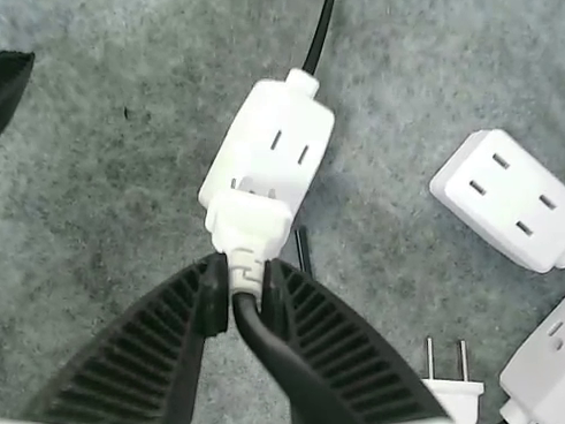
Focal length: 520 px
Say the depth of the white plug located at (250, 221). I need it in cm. 14.9
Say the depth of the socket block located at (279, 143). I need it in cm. 16.8
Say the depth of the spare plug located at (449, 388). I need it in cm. 18.8
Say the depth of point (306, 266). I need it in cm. 19.5
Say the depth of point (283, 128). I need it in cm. 16.8
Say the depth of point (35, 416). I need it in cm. 7.7
